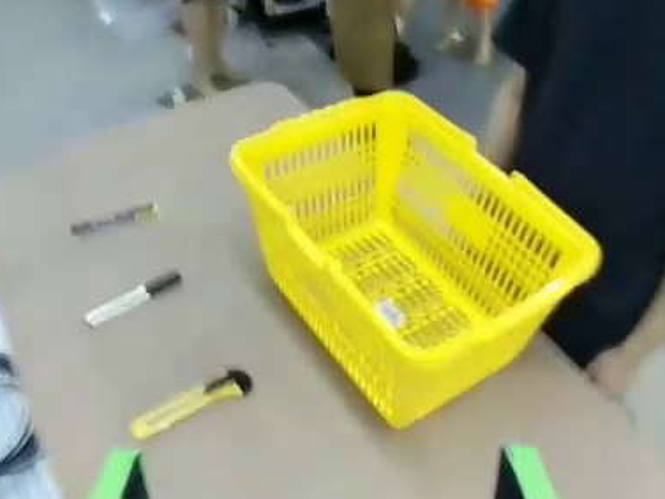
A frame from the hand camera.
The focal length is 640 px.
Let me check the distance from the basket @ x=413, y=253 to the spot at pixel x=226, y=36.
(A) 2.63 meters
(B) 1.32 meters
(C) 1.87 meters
(A)
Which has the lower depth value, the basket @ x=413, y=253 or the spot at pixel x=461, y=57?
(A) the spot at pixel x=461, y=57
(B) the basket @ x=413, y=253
(B)
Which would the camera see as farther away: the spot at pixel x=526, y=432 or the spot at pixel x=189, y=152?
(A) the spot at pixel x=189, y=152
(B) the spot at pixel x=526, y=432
(A)
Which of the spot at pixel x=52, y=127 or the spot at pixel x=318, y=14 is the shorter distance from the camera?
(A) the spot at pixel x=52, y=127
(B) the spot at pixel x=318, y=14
(A)
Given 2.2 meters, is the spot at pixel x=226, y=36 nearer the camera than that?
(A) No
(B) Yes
(A)
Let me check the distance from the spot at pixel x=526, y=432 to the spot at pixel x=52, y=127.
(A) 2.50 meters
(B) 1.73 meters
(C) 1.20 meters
(A)
